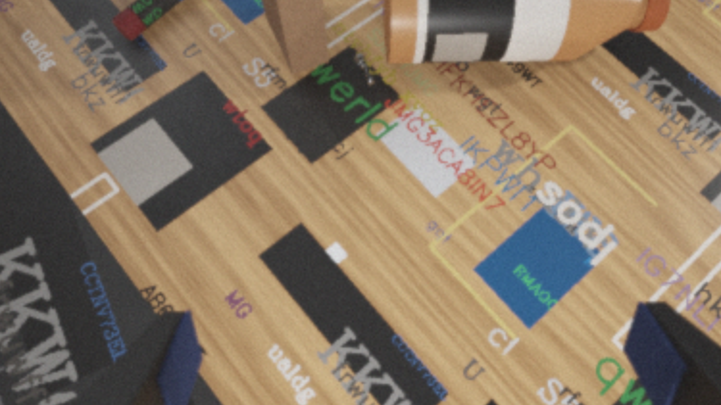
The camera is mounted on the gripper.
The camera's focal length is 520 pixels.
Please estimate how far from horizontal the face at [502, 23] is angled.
About 57 degrees.
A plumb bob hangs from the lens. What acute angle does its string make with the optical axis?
About 20 degrees.
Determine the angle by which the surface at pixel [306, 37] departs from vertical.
About 0 degrees.
